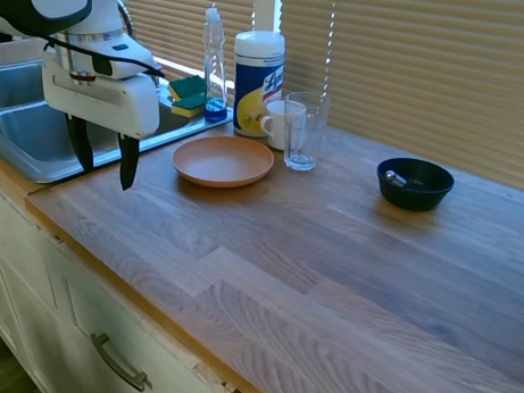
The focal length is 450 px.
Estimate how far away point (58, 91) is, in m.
0.63
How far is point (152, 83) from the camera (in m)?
0.56
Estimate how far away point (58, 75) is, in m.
0.62
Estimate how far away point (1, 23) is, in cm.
45.6
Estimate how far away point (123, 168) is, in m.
0.63
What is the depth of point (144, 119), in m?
0.56
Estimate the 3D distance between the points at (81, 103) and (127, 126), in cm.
9.0
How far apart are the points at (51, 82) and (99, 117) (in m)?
0.10
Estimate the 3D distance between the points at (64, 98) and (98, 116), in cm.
7.0
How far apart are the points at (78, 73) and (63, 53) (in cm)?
3.0
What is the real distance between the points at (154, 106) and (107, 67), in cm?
7.3
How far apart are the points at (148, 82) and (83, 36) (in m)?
0.09
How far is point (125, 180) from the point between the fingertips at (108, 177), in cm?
5.3
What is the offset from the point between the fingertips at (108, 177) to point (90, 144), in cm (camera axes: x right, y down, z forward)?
-2.8, -5.1, 0.2
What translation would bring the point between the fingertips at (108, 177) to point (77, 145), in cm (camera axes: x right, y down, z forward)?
-4.4, -4.8, -0.8
